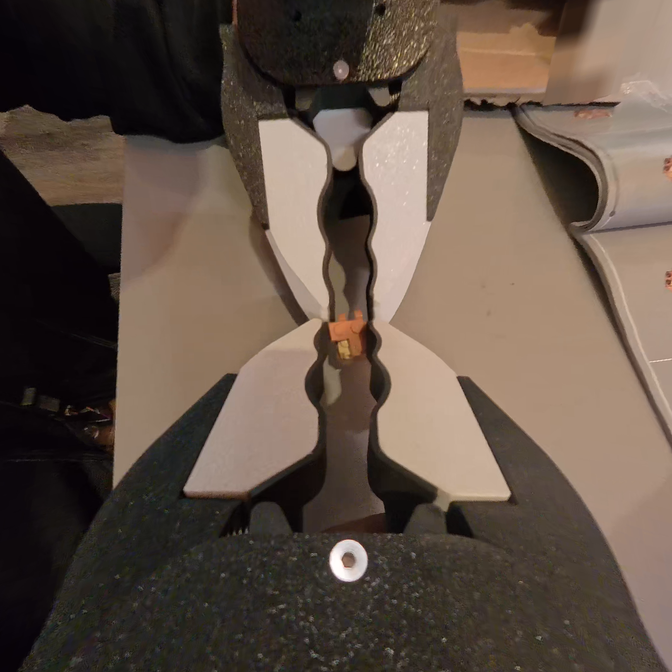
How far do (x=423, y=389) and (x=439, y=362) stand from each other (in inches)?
0.59

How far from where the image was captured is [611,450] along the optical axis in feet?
0.53

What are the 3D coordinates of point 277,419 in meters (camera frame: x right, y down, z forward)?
(-0.015, 0.021, 0.079)

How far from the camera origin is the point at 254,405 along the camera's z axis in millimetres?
83

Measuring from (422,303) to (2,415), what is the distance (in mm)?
224

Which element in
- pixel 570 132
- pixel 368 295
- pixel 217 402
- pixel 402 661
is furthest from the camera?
pixel 570 132

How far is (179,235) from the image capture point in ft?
0.71

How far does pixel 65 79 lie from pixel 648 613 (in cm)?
46.5

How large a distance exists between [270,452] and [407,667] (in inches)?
1.71

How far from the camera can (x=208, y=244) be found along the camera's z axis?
0.21m

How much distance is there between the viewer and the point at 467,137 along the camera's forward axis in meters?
0.25

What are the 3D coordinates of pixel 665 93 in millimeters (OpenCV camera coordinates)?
(280, -205, 262)

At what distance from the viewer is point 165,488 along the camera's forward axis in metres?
0.06

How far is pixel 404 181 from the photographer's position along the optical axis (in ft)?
0.42

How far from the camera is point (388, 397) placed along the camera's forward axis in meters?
0.09

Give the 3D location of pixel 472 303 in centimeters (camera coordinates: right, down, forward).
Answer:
(8.6, -2.0, 19.4)

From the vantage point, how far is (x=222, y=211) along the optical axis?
225mm

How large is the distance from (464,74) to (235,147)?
0.26 m

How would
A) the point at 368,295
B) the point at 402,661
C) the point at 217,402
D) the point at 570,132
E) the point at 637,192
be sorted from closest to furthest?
the point at 402,661 < the point at 217,402 < the point at 368,295 < the point at 637,192 < the point at 570,132

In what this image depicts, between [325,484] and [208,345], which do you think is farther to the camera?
[208,345]

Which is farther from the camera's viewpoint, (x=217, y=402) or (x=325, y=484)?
(x=325, y=484)

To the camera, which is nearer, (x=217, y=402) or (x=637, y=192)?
(x=217, y=402)

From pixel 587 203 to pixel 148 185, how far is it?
31.6cm
